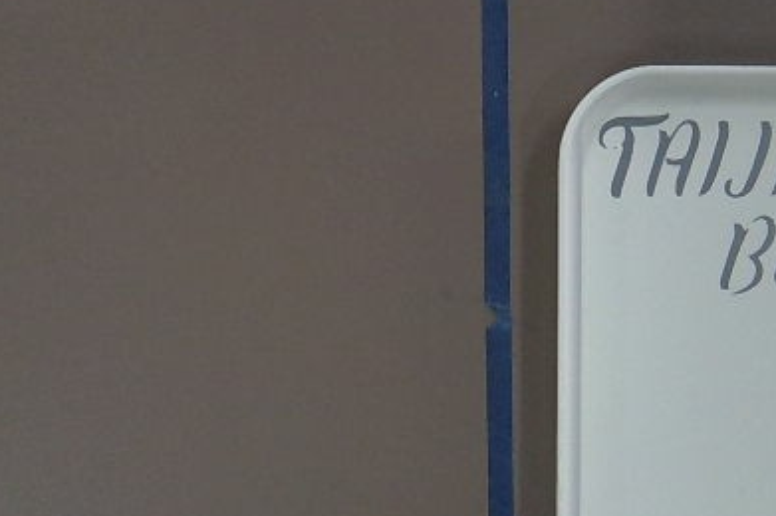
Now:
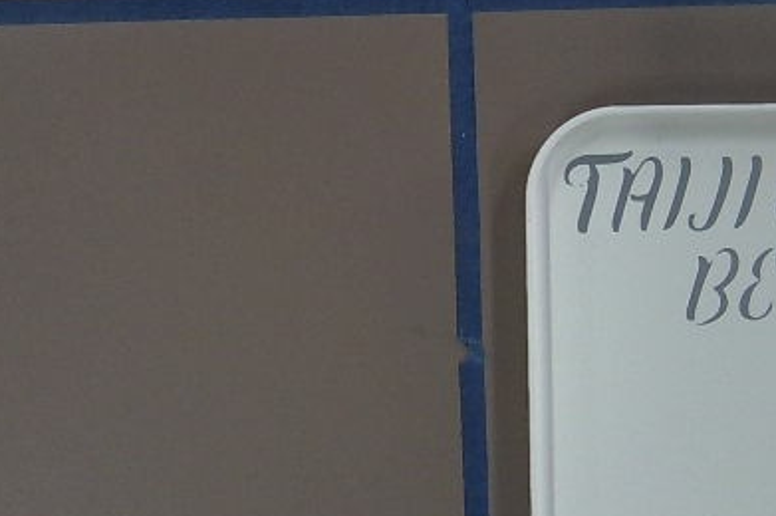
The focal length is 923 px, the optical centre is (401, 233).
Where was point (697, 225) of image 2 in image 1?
[734, 191]
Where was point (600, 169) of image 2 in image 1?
[635, 132]
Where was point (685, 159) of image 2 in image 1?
[723, 123]
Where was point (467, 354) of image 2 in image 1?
[495, 320]
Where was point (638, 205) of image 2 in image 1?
[673, 169]
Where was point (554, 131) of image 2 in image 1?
[589, 92]
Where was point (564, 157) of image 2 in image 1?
[599, 119]
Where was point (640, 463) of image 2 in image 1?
[669, 434]
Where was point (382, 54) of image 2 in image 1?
[413, 8]
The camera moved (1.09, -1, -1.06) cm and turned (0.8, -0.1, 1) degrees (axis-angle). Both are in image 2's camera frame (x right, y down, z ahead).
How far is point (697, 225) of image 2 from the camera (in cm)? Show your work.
In image 1: (734, 191)
Lens distortion: small
With the camera's turn undone = (734, 191) rotated by (-0.8, 0.1, -1) degrees = (735, 198)
Shift in x = 735 - 697 = 38 px
Pixels from centre = 735 - 401 = 334 px
Depth = (focal length * move right - pixels from centre * move ahead) / shift = (923 * 1.09 - 334 * (-1.06)) / 38 = (1006.07 - (-354.04)) / 38 = 1360.11 / 38 = 35.8 cm
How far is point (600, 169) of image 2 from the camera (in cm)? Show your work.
In image 1: (635, 132)
Lens distortion: small
With the camera's turn undone = (635, 132) rotated by (-0.8, 0.1, -1) degrees = (635, 141)
Shift in x = 635 - 600 = 35 px
Pixels from centre = 635 - 401 = 234 px
Depth = (focal length * move right - pixels from centre * move ahead) / shift = (923 * 1.09 - 234 * (-1.06)) / 35 = (1006.07 - (-248.04)) / 35 = 1254.11 / 35 = 35.8 cm
